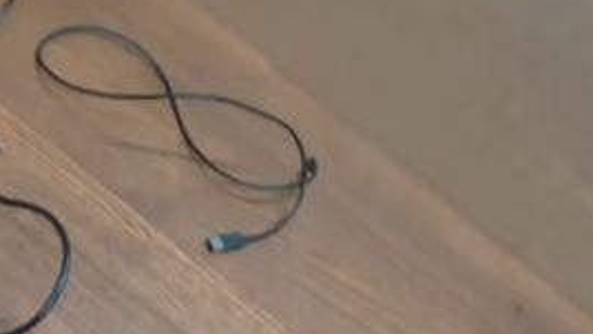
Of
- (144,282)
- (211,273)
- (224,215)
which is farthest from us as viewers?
(224,215)

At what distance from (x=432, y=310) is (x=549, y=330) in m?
0.194

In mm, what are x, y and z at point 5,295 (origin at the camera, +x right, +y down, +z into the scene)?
(-190, 84, 444)

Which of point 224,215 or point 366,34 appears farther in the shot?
point 366,34

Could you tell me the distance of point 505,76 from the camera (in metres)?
0.847

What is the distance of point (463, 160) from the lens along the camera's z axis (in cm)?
90.0

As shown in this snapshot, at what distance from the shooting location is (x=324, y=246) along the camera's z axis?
70.2cm

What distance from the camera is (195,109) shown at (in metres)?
0.721

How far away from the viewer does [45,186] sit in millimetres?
527

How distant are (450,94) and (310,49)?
0.166m

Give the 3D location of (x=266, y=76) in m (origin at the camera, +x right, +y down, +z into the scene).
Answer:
(-0.038, -0.106, 0.858)

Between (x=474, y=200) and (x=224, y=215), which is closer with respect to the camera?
(x=224, y=215)

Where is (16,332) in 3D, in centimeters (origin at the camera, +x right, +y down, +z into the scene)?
(-17.6, 10.5, 42.8)

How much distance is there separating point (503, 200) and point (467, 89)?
14.5 cm

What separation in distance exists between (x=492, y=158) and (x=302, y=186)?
26.4 centimetres

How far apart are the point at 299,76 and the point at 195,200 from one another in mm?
318

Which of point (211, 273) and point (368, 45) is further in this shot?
point (368, 45)

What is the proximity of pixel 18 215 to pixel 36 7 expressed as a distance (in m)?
0.265

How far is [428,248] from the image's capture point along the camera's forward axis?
0.820 meters

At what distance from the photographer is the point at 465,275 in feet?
2.734

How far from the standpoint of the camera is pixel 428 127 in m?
0.892

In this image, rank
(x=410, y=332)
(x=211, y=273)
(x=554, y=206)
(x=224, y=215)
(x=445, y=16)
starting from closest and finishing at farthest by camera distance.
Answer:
1. (x=211, y=273)
2. (x=224, y=215)
3. (x=410, y=332)
4. (x=445, y=16)
5. (x=554, y=206)

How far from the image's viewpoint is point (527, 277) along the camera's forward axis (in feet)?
3.013
